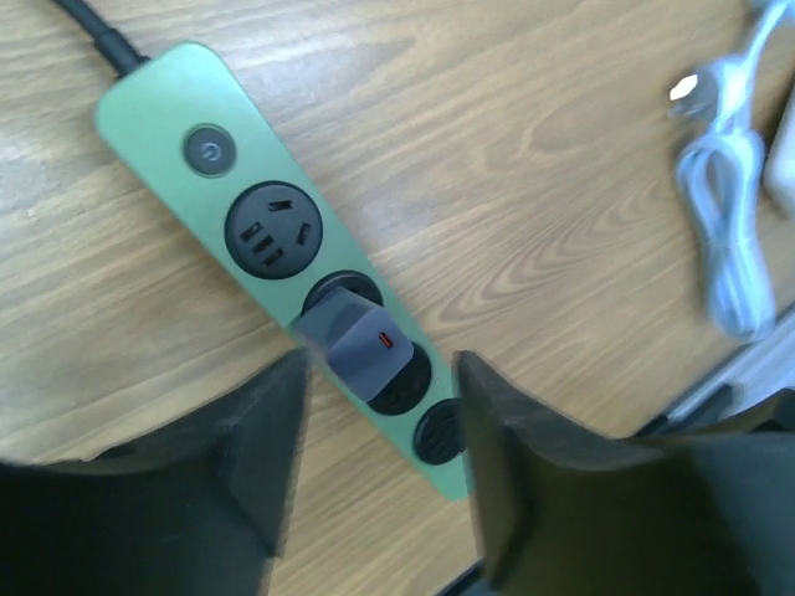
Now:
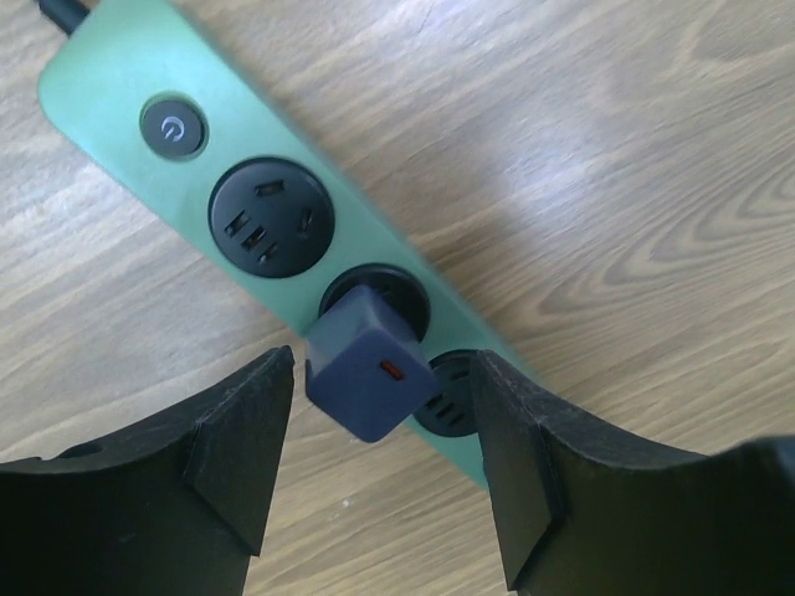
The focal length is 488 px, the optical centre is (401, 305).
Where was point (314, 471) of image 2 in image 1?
hidden
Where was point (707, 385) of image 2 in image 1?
[544, 376]
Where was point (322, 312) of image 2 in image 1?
[307, 308]
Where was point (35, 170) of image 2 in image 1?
[29, 176]
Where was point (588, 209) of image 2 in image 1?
[472, 243]
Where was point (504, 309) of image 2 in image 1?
[418, 317]
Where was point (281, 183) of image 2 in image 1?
[289, 202]
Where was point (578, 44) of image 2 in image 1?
[466, 130]
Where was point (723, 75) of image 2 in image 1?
[545, 161]
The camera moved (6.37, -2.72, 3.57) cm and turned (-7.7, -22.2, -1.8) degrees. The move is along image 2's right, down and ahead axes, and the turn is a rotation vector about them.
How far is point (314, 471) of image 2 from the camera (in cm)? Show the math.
In image 1: hidden, so can't triangulate
Depth ≈ 21.8 cm
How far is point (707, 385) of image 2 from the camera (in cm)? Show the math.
In image 1: (544, 376)
Lens distortion: small
Corrected for the turn = (544, 376) rotated by (7.7, 22.2, 1.8) degrees = (784, 326)
Disparity in x = 784 - 707 = 77 px
Pixels from centre = 784 - 401 = 383 px
Depth = (focal length × move right - pixels from centre × move ahead) / disparity = (488 × 6.37 - 383 × 3.57) / 77 = (3108.56 - 1367.31) / 77 = 1741.25 / 77 = 22.6 cm
